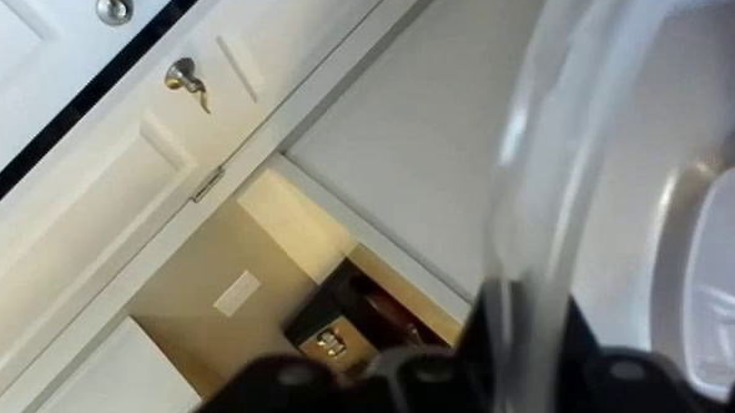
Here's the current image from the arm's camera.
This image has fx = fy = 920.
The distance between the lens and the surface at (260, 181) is 2.06 meters.
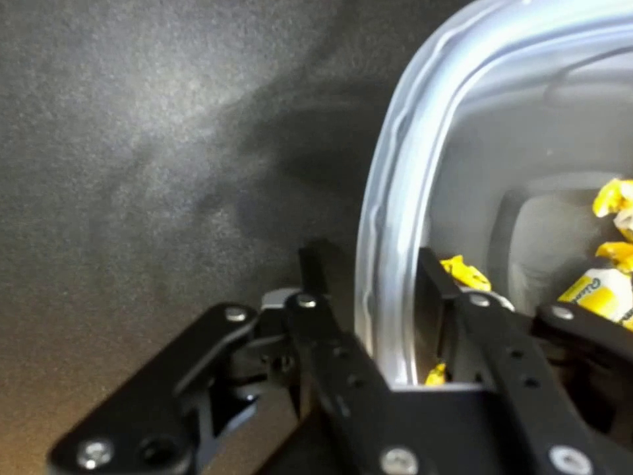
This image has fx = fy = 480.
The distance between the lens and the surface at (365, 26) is 0.17 meters.
